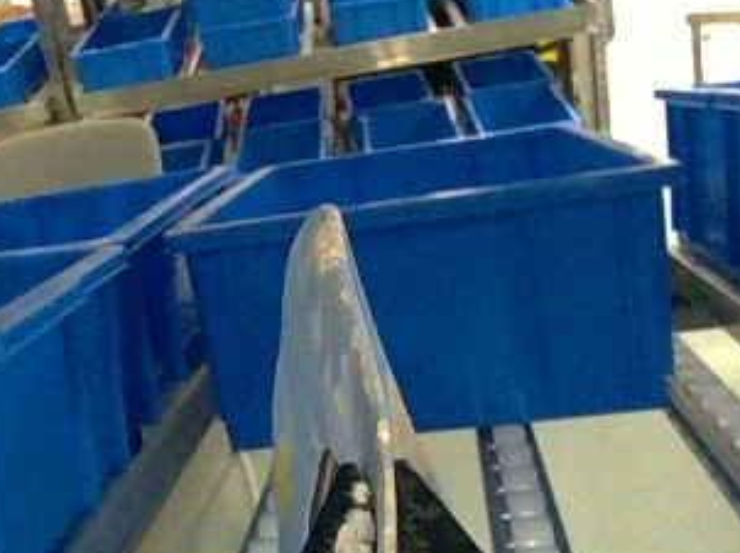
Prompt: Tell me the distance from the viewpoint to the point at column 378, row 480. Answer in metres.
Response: 0.090 metres.

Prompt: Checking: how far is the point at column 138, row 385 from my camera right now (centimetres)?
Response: 70.5 centimetres.

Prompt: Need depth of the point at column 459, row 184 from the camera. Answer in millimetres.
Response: 992 millimetres.

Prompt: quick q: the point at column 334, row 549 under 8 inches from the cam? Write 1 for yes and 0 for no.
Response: 1

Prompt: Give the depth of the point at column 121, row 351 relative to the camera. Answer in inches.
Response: 26.1 inches.

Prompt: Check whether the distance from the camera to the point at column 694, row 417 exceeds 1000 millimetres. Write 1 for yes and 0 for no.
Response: 0

